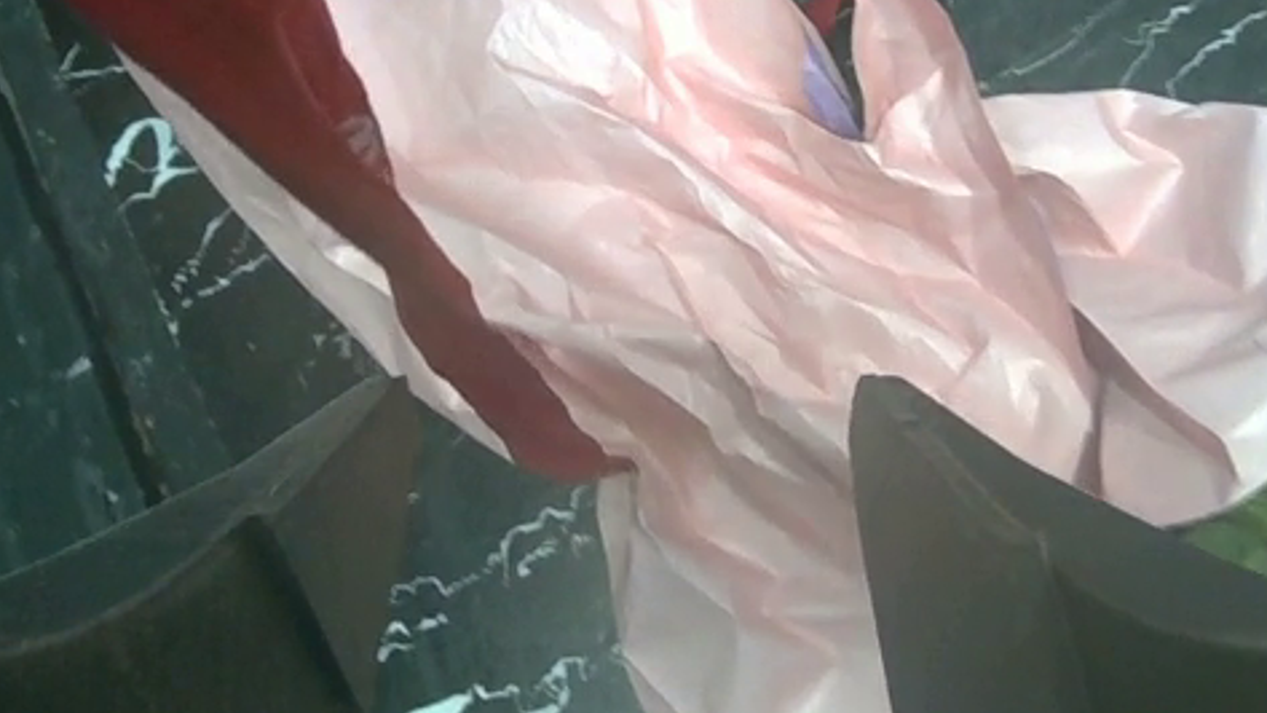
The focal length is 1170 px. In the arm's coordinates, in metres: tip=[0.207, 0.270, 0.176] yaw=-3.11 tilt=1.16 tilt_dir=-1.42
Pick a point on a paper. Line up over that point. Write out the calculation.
Paper: pixel (1150, 264)
Spot straight below the gripper: (723, 455)
Error right in the picture ≈ 0.089 m
Error up in the picture ≈ 0.039 m
Picture right, in the arm's axes = (cos(yaw), sin(yaw)) = (cos(-3.11), sin(-3.11)) = (-1.000, -0.032)
Picture up, in the arm's axes = (-sin(yaw), cos(yaw)) = (0.032, -1.000)
Move = error right × picture right + error up × picture up = 0.089 × (-1.000, -0.032) + 0.039 × (0.032, -1.000) = (-0.088, -0.042) m
New position = tip + move = (0.207, 0.270) + (-0.088, -0.042) = (0.119, 0.228) m
Length of the move = √((-0.088)² + (-0.042)²) = 0.098 m
Lined up before the move (within 0.02 m)? 0.098 ≥ 0.02, so no
